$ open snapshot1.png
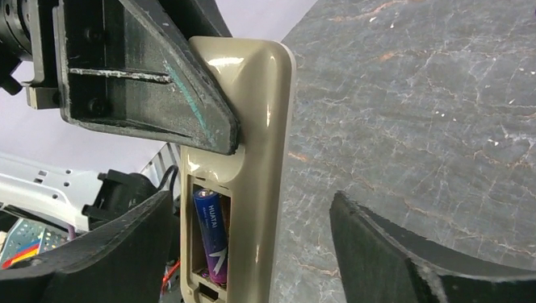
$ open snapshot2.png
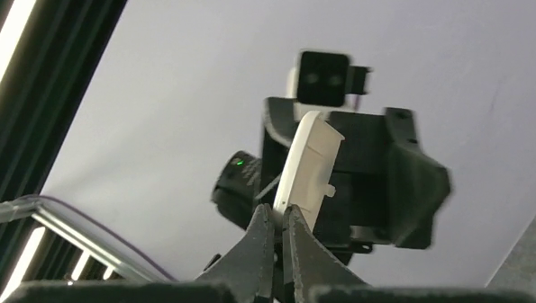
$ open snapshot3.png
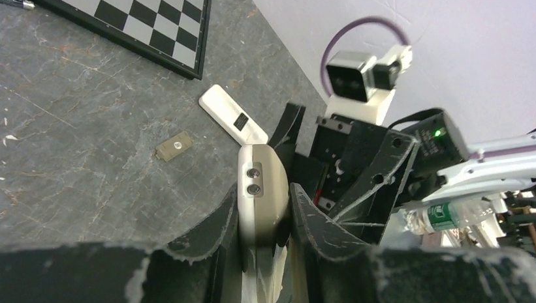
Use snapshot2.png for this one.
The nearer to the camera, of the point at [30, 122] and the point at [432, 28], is the point at [432, 28].
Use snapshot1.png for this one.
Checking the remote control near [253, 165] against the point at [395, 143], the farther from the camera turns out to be the point at [395, 143].
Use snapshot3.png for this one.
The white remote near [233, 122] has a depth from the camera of 46.4 cm.
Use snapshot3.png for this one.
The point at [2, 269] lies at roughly 3.2 cm from the camera.
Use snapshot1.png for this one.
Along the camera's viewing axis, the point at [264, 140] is 12.6 cm out.
